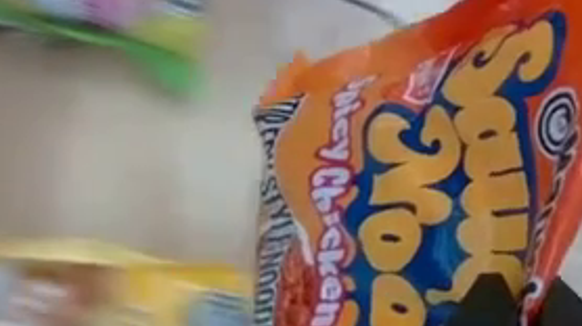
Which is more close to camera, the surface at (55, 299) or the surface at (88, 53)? The surface at (55, 299).
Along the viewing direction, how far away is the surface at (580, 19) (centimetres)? About 10.4 cm.
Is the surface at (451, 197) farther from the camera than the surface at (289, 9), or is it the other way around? The surface at (289, 9).
